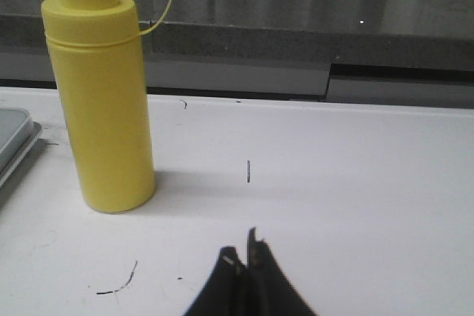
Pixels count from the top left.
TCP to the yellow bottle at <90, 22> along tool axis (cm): 16.7
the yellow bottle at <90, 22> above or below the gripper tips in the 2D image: above
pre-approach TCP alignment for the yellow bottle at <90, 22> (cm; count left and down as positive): (9.5, -6.6)
